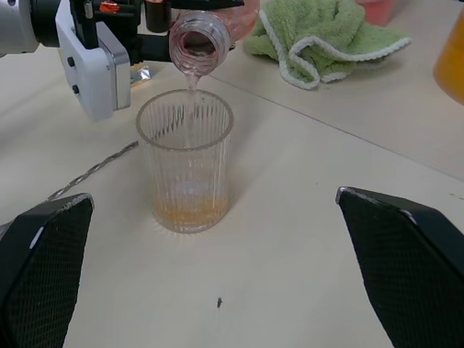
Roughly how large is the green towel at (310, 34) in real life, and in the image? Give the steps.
Physical size ≈ 13.7 cm
Edge pixels: (265, 5), (360, 67)
Size in the image = sqrt((360 - 265)^2 + (67 - 5)^2) = 113 px
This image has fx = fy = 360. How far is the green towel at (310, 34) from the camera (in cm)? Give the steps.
Depth = focal length * physical size / size in the image = 360 * 13.7 / 113 = 43.6 cm
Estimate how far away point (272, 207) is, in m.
0.307
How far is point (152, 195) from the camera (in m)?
0.282
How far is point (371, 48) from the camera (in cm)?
40.6
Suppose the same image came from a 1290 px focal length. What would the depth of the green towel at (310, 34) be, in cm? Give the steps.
Depth = focal length * physical size / size in the image = 1290 * 13.7 / 113 = 156.4 cm
